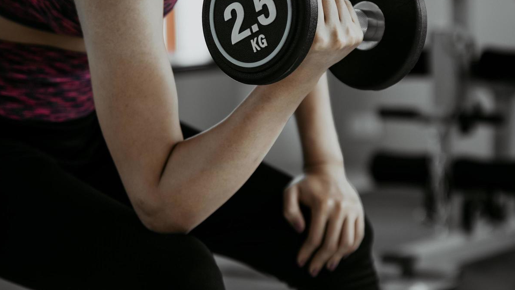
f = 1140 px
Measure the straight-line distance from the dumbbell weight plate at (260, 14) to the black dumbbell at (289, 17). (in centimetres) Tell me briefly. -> 4.1 centimetres
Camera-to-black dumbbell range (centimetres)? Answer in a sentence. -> The black dumbbell sits about 106.4 centimetres away.
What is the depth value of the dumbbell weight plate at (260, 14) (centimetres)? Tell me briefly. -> About 109.4 centimetres from the camera.
